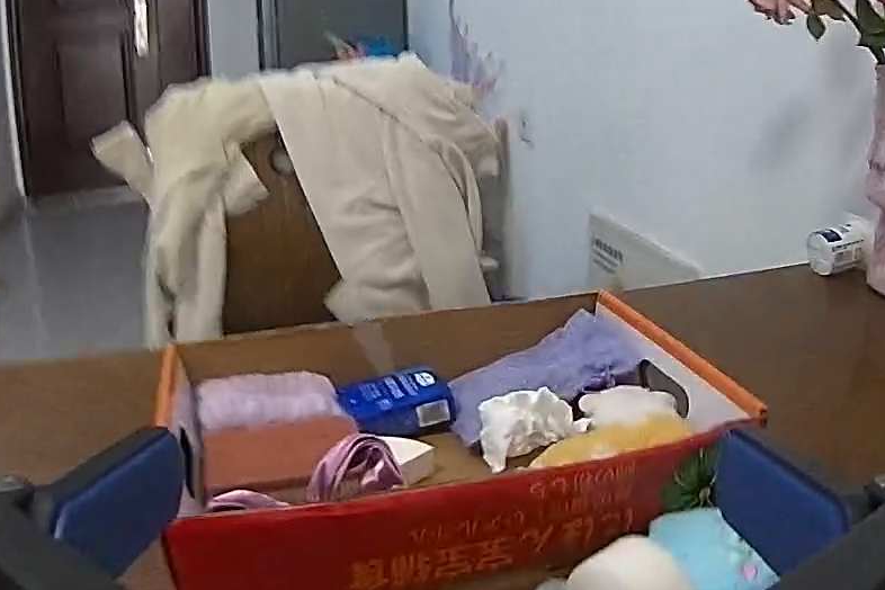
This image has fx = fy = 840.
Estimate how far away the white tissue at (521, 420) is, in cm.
51.5
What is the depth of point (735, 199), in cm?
124.1
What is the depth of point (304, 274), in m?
1.24
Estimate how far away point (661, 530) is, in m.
0.39
